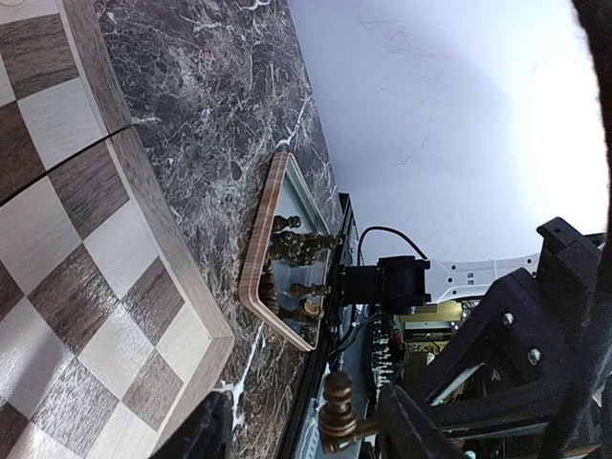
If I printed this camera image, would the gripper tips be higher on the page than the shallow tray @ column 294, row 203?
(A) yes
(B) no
B

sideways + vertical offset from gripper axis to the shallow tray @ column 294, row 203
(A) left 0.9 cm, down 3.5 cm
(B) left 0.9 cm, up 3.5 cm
A

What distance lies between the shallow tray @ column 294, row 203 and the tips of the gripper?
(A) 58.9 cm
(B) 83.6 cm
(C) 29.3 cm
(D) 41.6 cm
C

